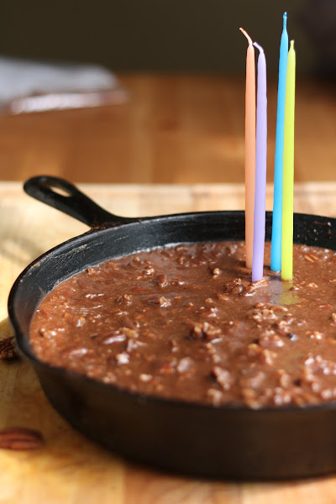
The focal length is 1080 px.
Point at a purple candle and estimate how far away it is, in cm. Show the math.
Position in the image: (260, 170)
Opposite edges: (255, 280), (262, 49)
Span in the image = sqrt((262 - 255)**2 + (280 - 49)**2) = 231 px
Actual span ~ 13.1 cm
Distance from the camera = focal length * actual span / span in the image = 1080 * 13.1 / 231 = 61.2 cm
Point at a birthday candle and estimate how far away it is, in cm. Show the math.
Position in the image: (278, 156)
Opposite edges: (275, 270), (286, 13)
Span in the image = sqrt((286 - 275)**2 + (270 - 13)**2) = 257 px
Actual span ~ 15.0 cm
Distance from the camera = focal length * actual span / span in the image = 1080 * 15.0 / 257 = 63.0 cm
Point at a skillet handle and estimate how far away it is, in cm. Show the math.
Position in the image: (70, 201)
Opposite edges: (27, 181), (133, 221)
Span in the image = sqrt((133 - 27)**2 + (221 - 181)**2) = 113 px
Actual span ~ 7.3 cm
Distance from the camera = focal length * actual span / span in the image = 1080 * 7.3 / 113 = 69.8 cm
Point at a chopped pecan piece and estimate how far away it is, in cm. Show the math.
Position in the image: (205, 331)
Opposite edges: (191, 329), (221, 333)
Span in the image = sqrt((221 - 191)**2 + (333 - 329)**2) = 30 px
Actual span ~ 1.5 cm
Distance from the camera = focal length * actual span / span in the image = 1080 * 1.5 / 30 = 54.0 cm
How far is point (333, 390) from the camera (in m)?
0.517
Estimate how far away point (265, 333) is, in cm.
56.5
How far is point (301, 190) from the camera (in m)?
0.883
